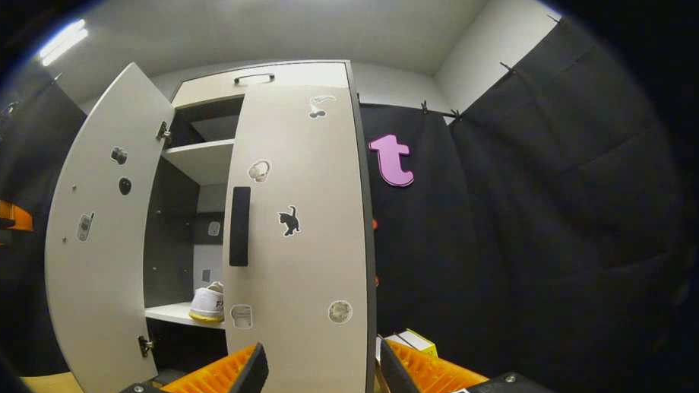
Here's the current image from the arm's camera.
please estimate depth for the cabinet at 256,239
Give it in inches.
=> 16 inches.
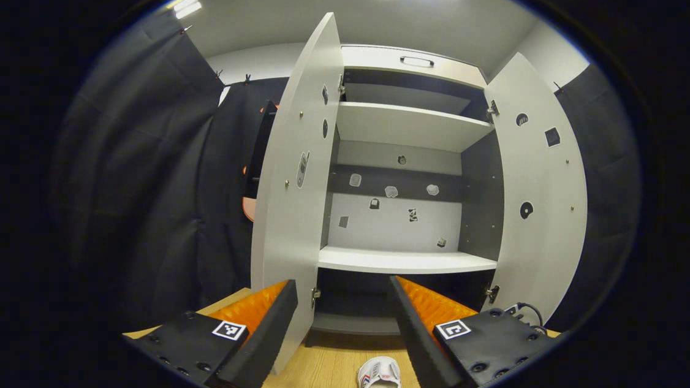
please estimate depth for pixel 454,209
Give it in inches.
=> 27 inches.
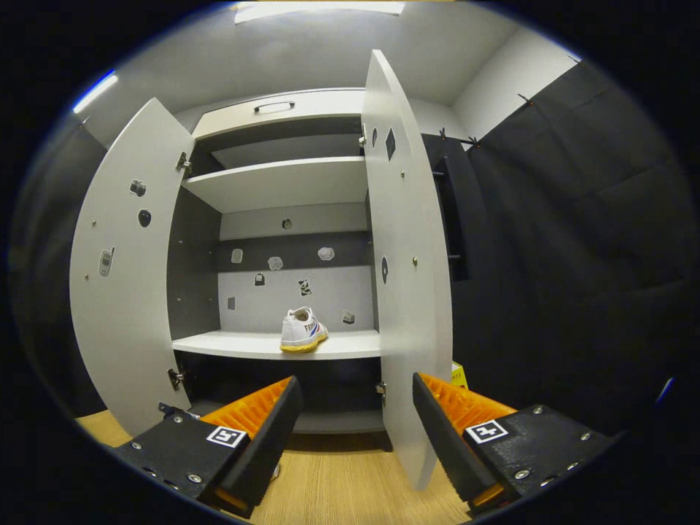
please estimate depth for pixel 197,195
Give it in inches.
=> 22 inches.
